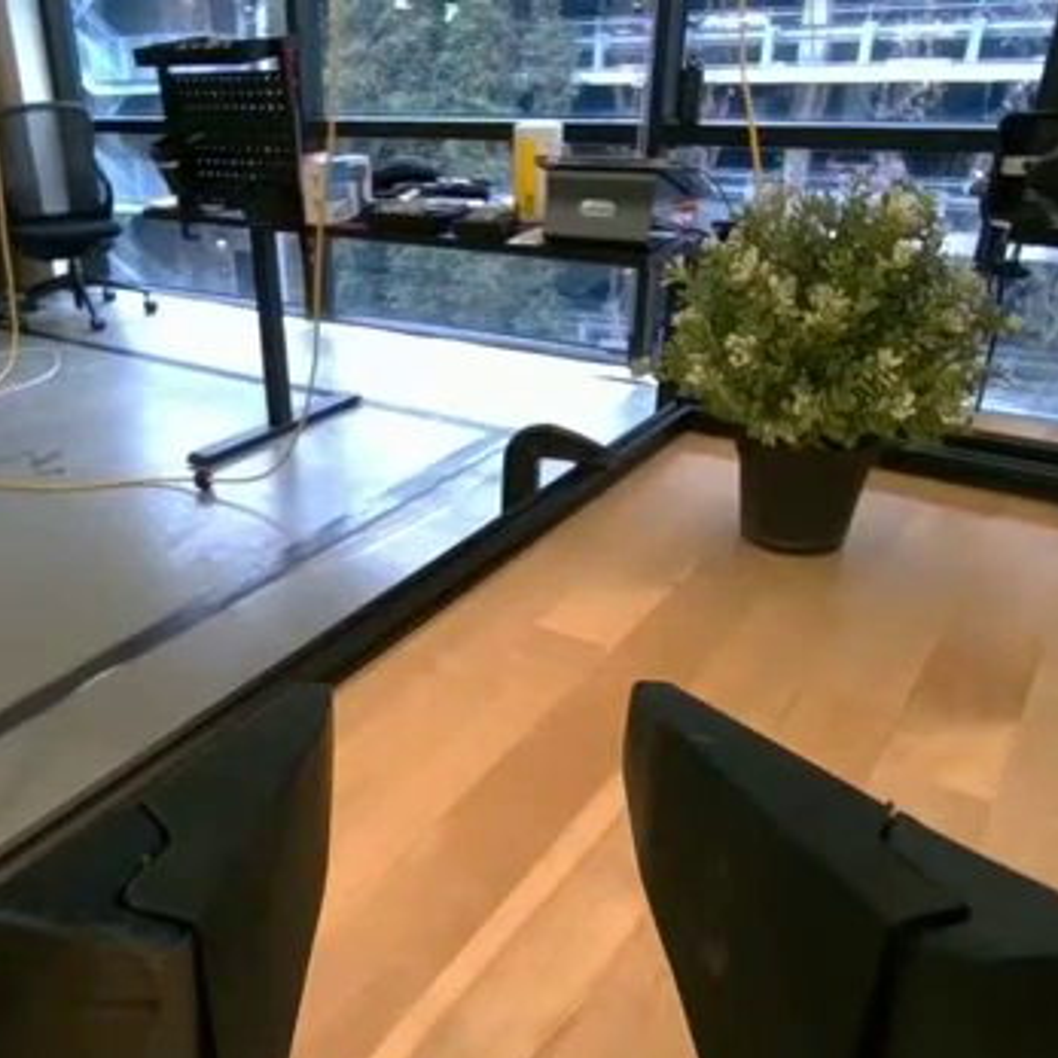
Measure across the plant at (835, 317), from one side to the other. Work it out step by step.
True size ≈ 14.5 cm
Opposite edges: (835, 193), (835, 443)
Size in the image = 443 - 193 = 250 px
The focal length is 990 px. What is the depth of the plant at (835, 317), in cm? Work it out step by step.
Distance from the camera = focal length · true size / size in the image = 990 · 14.5 / 250 = 57.4 cm
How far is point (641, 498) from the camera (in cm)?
70.9
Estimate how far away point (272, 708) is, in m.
0.099
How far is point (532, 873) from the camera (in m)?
0.389
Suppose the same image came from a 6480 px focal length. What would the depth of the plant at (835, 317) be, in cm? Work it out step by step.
Distance from the camera = focal length · true size / size in the image = 6480 · 14.5 / 250 = 375.8 cm
